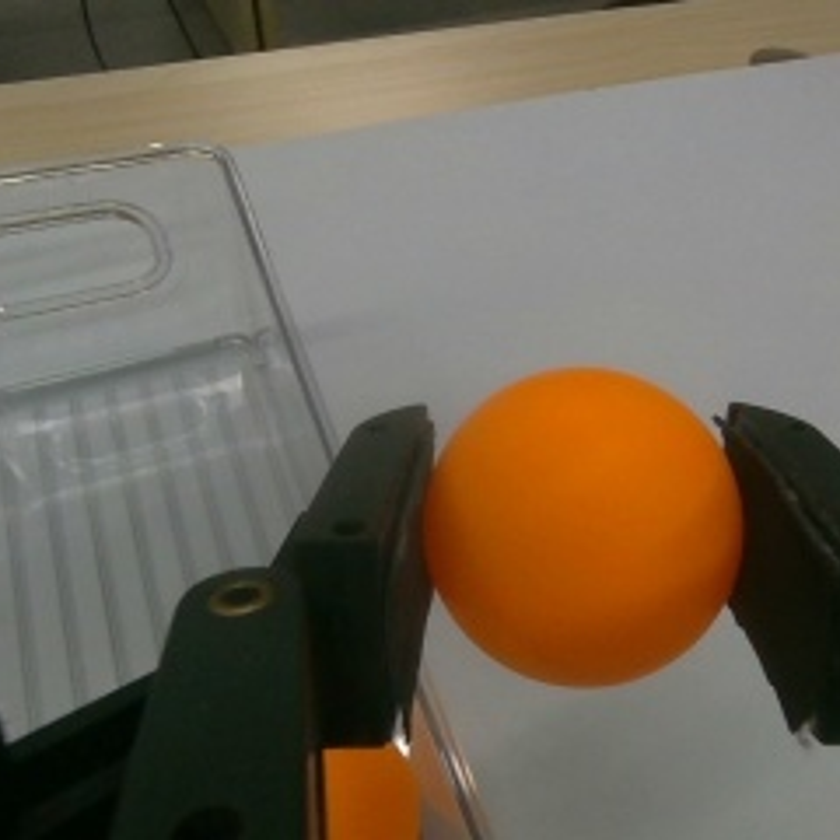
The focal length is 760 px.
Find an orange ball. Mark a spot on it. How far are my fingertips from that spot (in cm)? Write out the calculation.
Where the fingertips would meet: pixel (569, 470), depth ≈ 11.4 cm
Orange ball: pixel (582, 502), depth ≈ 7.5 cm
Ahead = object depth − fingertip depth = 7.5 − 11.4 = -3.9 cm
Right of the fingertips ≈ -0.2 cm
Down from the fingertips ≈ 0.1 cm
Straight-line distance = √(ahead² + right² + down²) = √((-3.9)² + (-0.2)² + 0.1²) = 3.9 cm
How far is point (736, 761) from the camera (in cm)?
19.7
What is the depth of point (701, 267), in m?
0.304
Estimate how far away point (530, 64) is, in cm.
40.6
